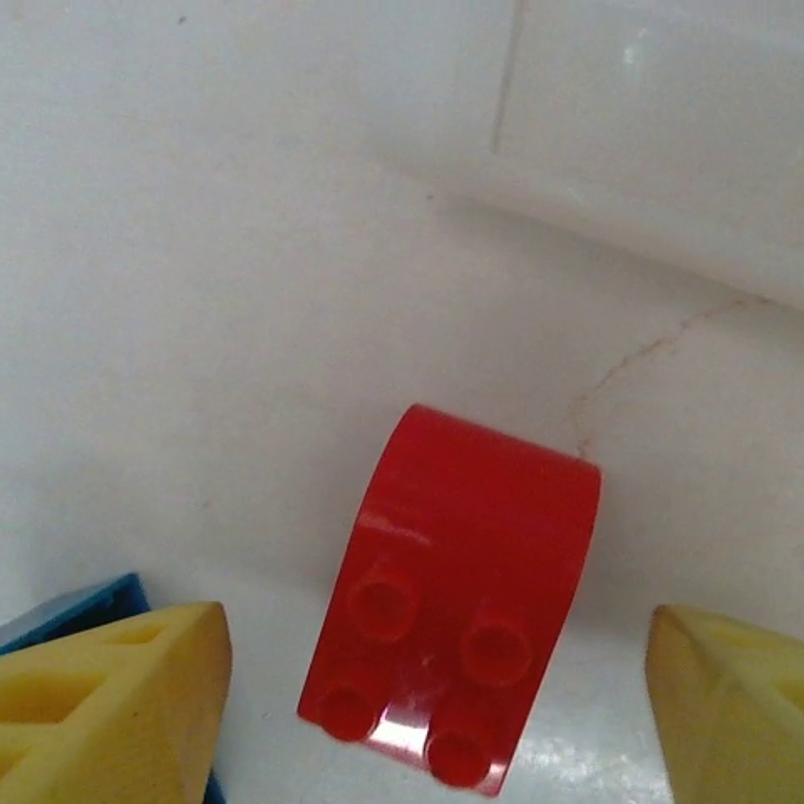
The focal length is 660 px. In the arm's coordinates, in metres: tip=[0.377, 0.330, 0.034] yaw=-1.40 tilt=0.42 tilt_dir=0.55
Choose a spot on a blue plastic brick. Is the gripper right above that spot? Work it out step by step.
Blue plastic brick: at (111, 602)
Where the gripper would land: (440, 637)
Gap right in the image ≈ -0.059 m
Gap up in the image ≈ -0.003 m
Image right, in the arm's axes = (cos(yaw), sin(yaw)) = (cos(-1.40), sin(-1.40)) = (0.170, -0.985)
Image up, in the arm's axes = (-sin(yaw), cos(yaw)) = (0.985, 0.170)
Move = gap right × image right + gap up × image up = -0.059 × (0.170, -0.985) + (-0.003) × (0.985, 0.170) = (-0.013, 0.058) m
Goal = tip + move = (0.377, 0.330) + (-0.013, 0.058) = (0.364, 0.388) m
Length of the move = √((-0.013)² + 0.058²) = 0.059 m
Lined up (within 0.02 m)? 0.059 ≥ 0.02, so no
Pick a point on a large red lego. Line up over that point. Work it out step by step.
Large red lego: at (464, 556)
Where the gripper would land: (440, 637)
Gap right in the image ≈ 0.003 m
Gap up in the image ≈ 0.013 m
Image right, in the arm's axes = (cos(yaw), sin(yaw)) = (cos(-1.40), sin(-1.40)) = (0.170, -0.985)
Image up, in the arm's axes = (-sin(yaw), cos(yaw)) = (0.985, 0.170)
Move = gap right × image right + gap up × image up = 0.003 × (0.170, -0.985) + 0.013 × (0.985, 0.170) = (0.013, -0.001) m
Goal = tip + move = (0.377, 0.330) + (0.013, -0.001) = (0.390, 0.329) m
Length of the move = √(0.013² + (-0.001)²) = 0.013 m
Lined up already (within 0.02 m)? 0.013 < 0.02, so yes
